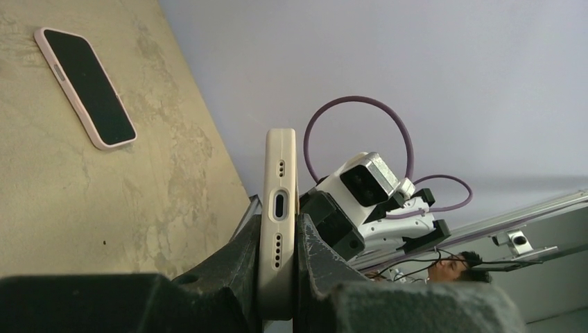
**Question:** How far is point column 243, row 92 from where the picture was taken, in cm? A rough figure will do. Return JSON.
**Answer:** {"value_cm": 76}

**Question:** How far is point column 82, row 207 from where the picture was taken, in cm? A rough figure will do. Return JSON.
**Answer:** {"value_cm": 32}

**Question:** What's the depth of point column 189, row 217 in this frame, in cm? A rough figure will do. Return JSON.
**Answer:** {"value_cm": 51}

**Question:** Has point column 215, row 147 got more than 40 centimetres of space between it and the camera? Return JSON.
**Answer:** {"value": true}

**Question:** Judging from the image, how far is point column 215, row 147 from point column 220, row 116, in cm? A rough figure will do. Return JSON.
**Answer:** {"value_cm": 11}

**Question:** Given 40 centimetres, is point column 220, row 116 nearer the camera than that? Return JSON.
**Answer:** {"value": false}

